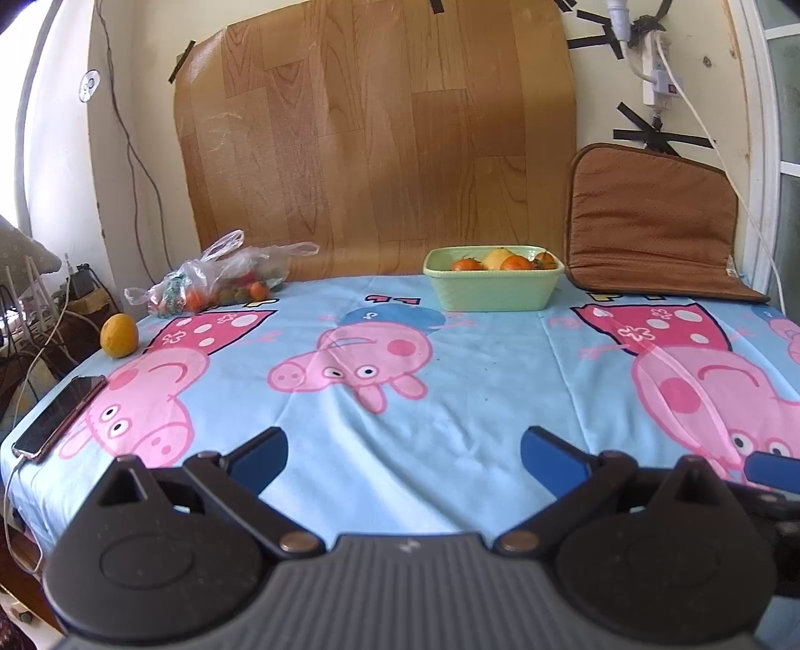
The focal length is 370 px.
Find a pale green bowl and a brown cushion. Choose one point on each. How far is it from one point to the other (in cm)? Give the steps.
Pale green bowl: pixel (493, 293), depth ≈ 42.3 cm
Brown cushion: pixel (650, 225), depth ≈ 53.6 cm
Difference across the image ≈ 36.2 cm
Depth difference = 53.6 - 42.3 = 11.3 cm
Straight-line distance = √(difference across the image² + depth difference²) = √(36.2² + 11.3²) = 37.9 cm
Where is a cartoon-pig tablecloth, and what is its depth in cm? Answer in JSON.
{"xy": [480, 380], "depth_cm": 31.2}
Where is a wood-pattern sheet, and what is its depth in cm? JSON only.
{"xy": [375, 140], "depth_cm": 56.0}
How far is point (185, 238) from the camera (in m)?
0.706
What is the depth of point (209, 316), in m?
0.524
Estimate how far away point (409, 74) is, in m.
0.493
